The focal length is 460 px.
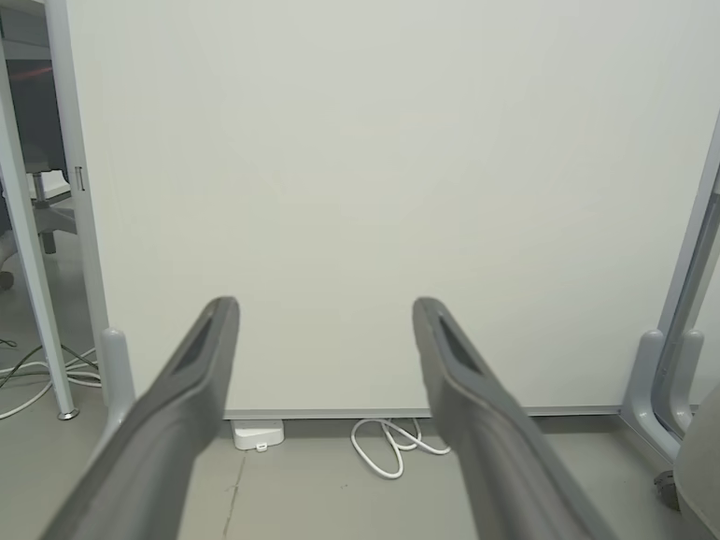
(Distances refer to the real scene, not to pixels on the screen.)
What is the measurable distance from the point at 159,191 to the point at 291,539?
561mm

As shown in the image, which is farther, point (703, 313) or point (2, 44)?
point (703, 313)

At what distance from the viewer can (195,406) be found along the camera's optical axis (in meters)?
0.074

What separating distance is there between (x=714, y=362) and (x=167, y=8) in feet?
3.649

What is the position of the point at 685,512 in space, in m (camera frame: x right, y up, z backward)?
(0.455, -0.339, -0.632)

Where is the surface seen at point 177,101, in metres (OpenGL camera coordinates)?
(-0.259, 0.241, -0.640)

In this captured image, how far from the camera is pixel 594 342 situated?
838mm

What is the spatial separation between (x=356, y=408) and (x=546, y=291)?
0.396 meters

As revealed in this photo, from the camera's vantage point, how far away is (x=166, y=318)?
0.751 m

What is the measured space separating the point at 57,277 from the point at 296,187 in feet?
4.291

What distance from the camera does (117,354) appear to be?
29.76 inches

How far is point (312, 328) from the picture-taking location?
30.68 inches

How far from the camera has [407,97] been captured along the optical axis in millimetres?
667

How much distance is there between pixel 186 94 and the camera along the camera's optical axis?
0.638m

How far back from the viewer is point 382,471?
80.2 cm

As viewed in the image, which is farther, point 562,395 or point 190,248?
point 562,395

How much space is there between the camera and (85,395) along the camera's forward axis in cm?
97.3

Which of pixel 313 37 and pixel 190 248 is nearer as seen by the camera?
pixel 313 37

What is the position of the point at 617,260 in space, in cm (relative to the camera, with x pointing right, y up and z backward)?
(43.5, 1.6, -78.6)

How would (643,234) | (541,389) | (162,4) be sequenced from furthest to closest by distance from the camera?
1. (541,389)
2. (643,234)
3. (162,4)

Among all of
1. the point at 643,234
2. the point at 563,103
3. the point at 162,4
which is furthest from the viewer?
the point at 643,234

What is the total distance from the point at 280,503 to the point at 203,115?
61.5 cm

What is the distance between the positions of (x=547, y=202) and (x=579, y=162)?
0.246 feet
